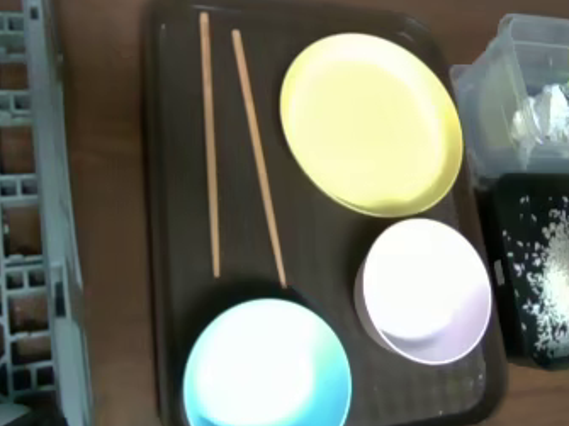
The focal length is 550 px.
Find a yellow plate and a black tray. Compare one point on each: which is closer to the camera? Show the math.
Yellow plate: at (369, 117), depth ≈ 52.7 cm
Black tray: at (415, 397), depth ≈ 47.1 cm
Comparison: 47.1 < 52.7
Answer: black tray
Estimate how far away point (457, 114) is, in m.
0.546
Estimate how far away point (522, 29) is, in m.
0.507
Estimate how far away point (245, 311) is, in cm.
39.9
